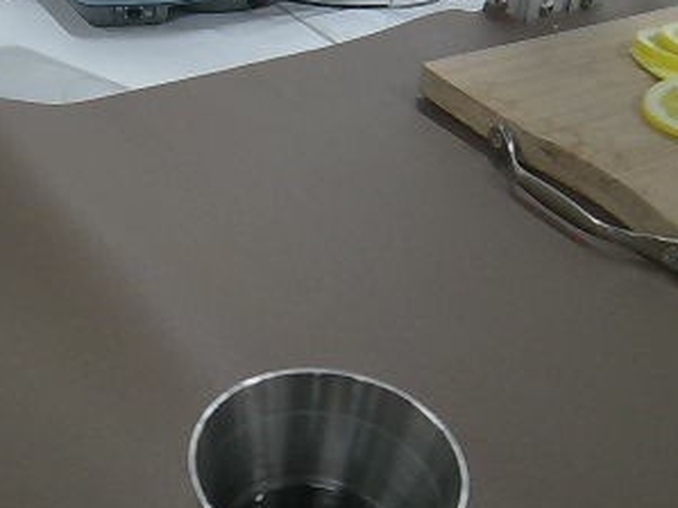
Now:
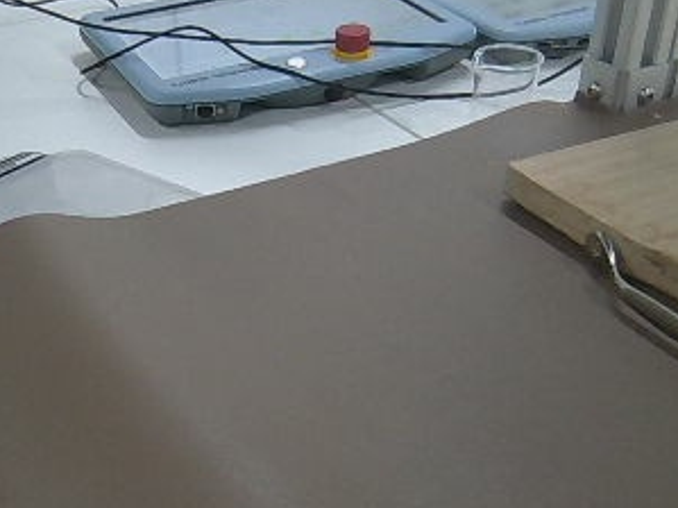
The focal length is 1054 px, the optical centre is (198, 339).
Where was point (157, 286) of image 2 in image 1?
[105, 166]
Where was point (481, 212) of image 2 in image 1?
[397, 107]
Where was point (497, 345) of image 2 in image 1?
[410, 221]
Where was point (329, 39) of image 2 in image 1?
out of view
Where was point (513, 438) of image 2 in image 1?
[422, 297]
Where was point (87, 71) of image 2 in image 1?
out of view
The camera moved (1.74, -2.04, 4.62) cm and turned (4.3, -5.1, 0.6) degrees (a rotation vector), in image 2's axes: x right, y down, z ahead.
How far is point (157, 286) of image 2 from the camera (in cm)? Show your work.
In image 1: (105, 166)
Lens distortion: small
With the camera's turn undone = (105, 166) rotated by (-4.3, 5.1, -0.6) degrees = (198, 247)
Parallax in x = 198 - 157 = 41 px
Pixels from centre = 198 - 198 = 0 px
Depth = (focal length × move right - pixels from centre × move ahead) / parallax = (1054 × 1.74 - 0 × 4.62) / 41 = (1833.96 - 0) / 41 = 1833.96 / 41 = 44.7 cm
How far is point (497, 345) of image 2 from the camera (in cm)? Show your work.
In image 1: (410, 221)
Lens distortion: small
With the camera's turn undone = (410, 221) rotated by (-4.3, 5.1, -0.6) degrees = (507, 296)
Parallax in y = 296 - 345 = -49 px
Pixels from centre = 296 - 339 = -43 px
Depth = (focal length × move down - pixels from centre × move ahead) / parallax = (1054 × (-2.04) - (-43) × 4.62) / (-49) = (-2150.16 - (-198.66)) / (-49) = -1951.5 / (-49) = 39.8 cm
